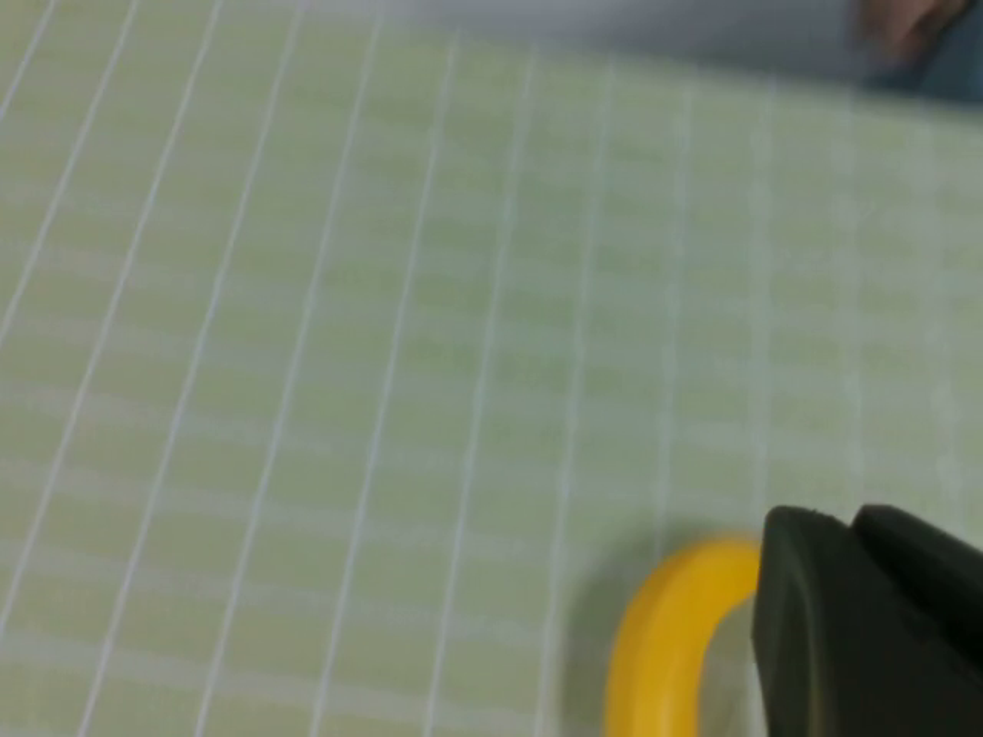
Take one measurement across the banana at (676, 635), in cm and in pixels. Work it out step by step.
Actual size ≈ 3.8 cm
Opposite edges: (623, 614), (707, 648)
Apparent size = √((707 - 623)² + (648 - 614)²) = 91 px
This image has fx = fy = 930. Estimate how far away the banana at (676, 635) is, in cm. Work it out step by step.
Depth = focal length · actual size / apparent size = 930 · 3.8 / 91 = 38.8 cm
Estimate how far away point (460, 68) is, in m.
0.573
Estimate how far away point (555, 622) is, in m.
0.434
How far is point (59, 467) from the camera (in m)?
0.451
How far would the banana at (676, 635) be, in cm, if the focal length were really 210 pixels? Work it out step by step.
Depth = focal length · actual size / apparent size = 210 · 3.8 / 91 = 8.8 cm
